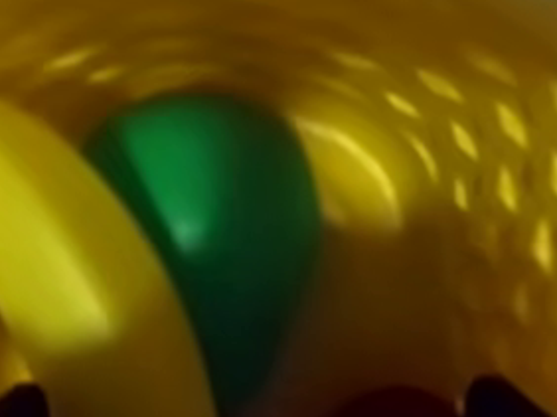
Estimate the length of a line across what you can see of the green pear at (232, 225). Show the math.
Actual size: about 6.2 cm
Edges: (166, 96), (287, 331)
Apparent size = sqrt((287 - 166)^2 + (331 - 96)^2) = 264 px
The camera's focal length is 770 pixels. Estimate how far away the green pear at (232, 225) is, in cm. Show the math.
Depth = focal length * actual size / apparent size = 770 * 6.2 / 264 = 18.1 cm
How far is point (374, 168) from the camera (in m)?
0.197
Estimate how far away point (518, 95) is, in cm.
15.2
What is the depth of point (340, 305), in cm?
20.9
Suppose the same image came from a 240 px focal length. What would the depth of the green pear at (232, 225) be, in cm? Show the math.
Depth = focal length * actual size / apparent size = 240 * 6.2 / 264 = 5.6 cm
